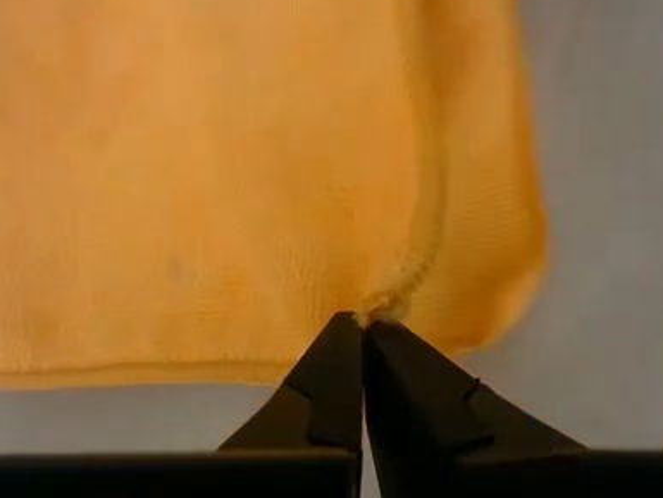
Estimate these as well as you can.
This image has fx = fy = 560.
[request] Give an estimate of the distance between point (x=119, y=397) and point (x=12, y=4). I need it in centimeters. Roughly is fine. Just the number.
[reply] 14
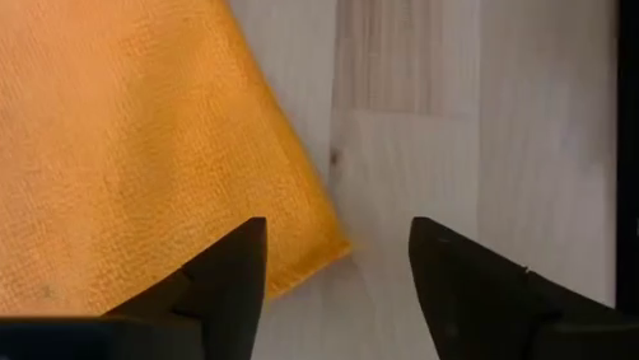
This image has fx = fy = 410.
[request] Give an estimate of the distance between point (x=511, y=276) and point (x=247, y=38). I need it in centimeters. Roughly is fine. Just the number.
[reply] 10
